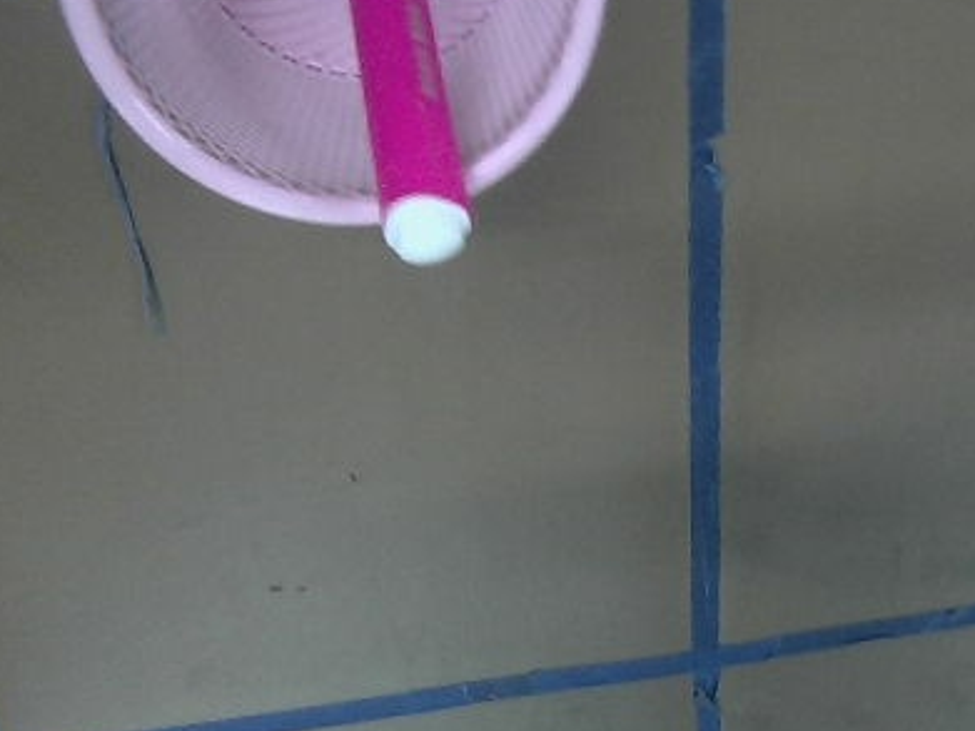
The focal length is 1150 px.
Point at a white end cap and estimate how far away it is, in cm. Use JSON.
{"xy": [425, 225], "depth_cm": 19.6}
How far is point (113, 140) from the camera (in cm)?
29.1
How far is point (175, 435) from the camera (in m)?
0.331
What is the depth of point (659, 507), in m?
0.374
